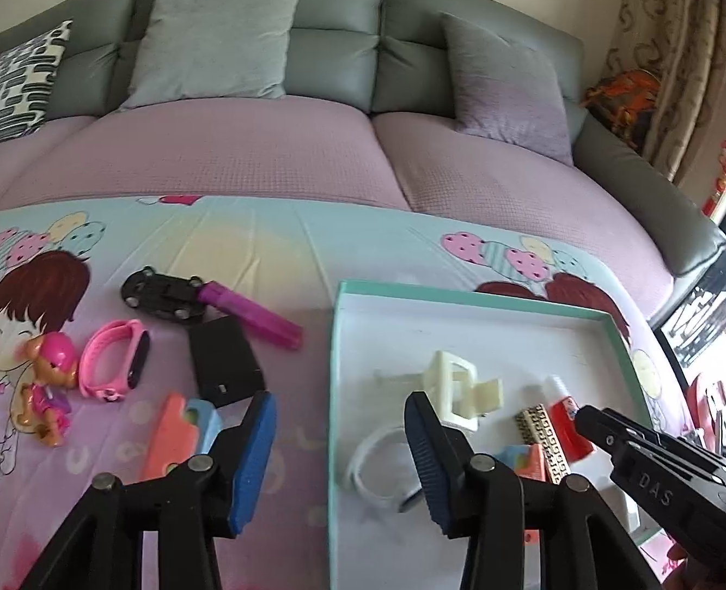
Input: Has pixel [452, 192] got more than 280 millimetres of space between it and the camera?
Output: Yes
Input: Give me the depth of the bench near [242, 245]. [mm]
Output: Its depth is about 293 millimetres.
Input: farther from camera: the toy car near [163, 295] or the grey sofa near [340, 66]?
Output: the grey sofa
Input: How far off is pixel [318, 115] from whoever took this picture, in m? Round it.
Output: Looks like 0.62 metres.
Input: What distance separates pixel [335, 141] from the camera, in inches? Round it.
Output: That's 21 inches.
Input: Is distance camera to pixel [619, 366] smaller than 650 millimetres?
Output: Yes
